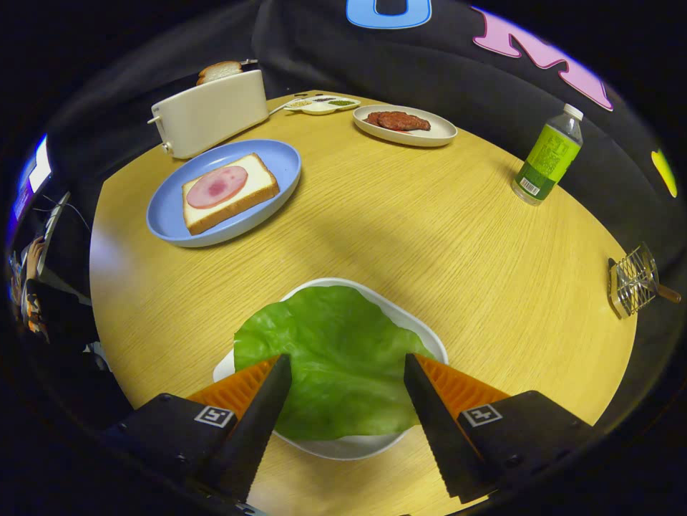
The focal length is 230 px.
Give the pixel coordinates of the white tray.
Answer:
[346, 446]

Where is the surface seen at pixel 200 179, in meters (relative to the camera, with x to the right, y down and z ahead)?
(-0.180, -0.114, 0.239)

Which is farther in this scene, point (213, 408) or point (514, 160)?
point (514, 160)

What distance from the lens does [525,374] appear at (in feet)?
0.445

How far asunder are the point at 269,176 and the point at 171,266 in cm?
15.4

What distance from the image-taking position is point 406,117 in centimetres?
36.1

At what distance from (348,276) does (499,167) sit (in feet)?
1.208

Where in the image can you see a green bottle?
(549, 158)

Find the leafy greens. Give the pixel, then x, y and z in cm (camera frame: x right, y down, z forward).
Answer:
[335,359], at (-0.5, 7.6, 14.0)

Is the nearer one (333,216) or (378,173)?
(333,216)

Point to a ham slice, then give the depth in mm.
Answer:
(217,186), 229 mm

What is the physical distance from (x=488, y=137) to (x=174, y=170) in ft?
2.285

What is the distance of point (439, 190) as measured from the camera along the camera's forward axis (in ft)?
0.876

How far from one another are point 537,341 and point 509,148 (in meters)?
0.527

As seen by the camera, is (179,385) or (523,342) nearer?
(179,385)

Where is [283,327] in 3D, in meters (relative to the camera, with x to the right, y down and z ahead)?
(-0.042, 0.055, 0.153)

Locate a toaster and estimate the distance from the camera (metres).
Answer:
(211, 115), 0.279 metres

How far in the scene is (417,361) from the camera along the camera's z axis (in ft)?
0.405

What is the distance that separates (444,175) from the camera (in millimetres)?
287

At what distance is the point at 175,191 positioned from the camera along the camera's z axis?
0.247 m

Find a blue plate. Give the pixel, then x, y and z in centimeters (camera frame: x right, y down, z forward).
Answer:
(278, 153), at (-8.7, -15.9, 27.6)

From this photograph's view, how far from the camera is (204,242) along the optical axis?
193 millimetres

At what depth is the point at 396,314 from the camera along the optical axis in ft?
0.547
